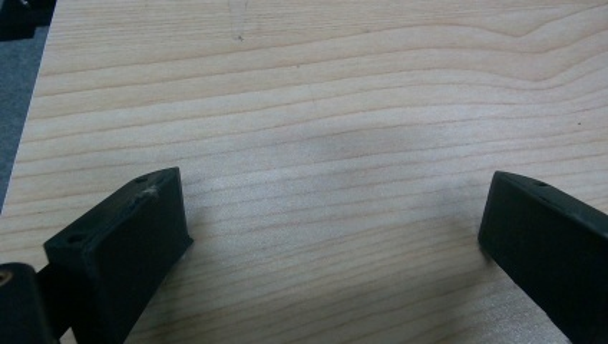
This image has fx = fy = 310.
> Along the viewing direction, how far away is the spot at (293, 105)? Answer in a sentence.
The spot at (293, 105) lies at roughly 4.8 inches from the camera.
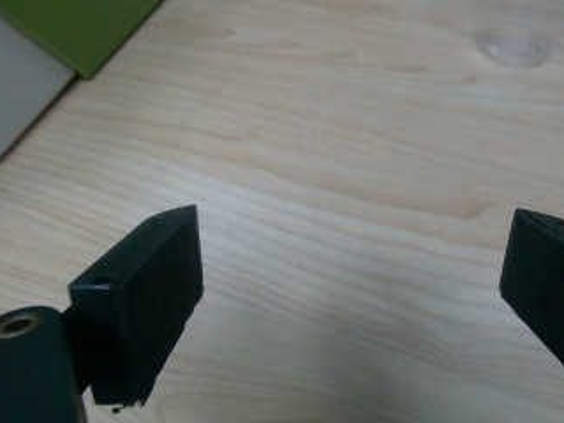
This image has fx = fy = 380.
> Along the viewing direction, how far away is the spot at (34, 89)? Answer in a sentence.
The spot at (34, 89) lies at roughly 8.7 inches from the camera.
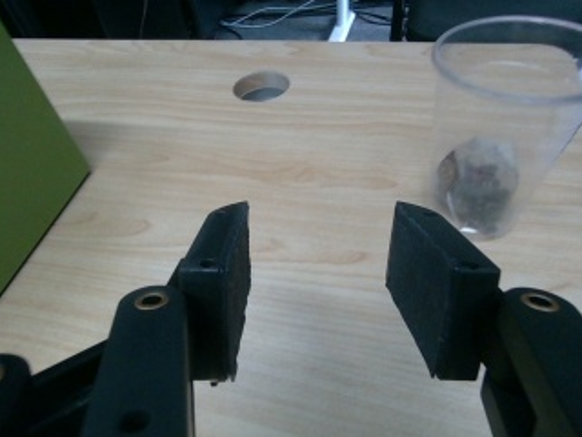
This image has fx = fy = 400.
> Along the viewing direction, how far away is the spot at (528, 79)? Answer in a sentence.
The spot at (528, 79) lies at roughly 7.3 inches from the camera.
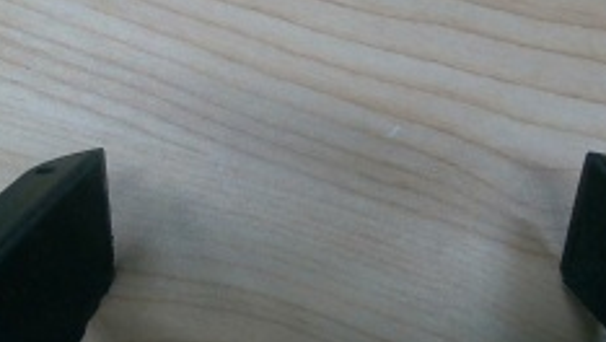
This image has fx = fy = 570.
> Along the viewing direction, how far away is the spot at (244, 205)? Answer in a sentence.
The spot at (244, 205) lies at roughly 4.2 inches from the camera.
